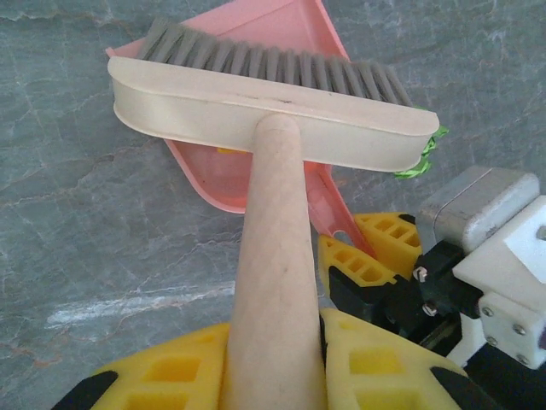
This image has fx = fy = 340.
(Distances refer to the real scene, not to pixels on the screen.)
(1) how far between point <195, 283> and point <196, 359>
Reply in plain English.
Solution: Taking depth into account, point <195, 283> and point <196, 359> are 17.0 cm apart.
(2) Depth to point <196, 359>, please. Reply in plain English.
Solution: The z-distance from the camera to point <196, 359> is 7.2 cm.
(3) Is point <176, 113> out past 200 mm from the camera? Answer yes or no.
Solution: No.
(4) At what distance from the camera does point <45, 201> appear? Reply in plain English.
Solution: The estimated depth of point <45, 201> from the camera is 19.3 cm.
